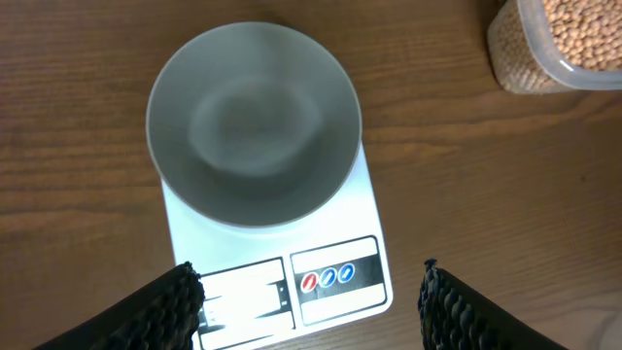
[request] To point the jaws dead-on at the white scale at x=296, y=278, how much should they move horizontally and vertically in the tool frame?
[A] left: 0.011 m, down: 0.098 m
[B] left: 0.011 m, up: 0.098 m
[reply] [A]
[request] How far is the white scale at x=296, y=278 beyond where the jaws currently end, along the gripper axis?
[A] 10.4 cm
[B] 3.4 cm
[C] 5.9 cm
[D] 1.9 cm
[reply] [A]
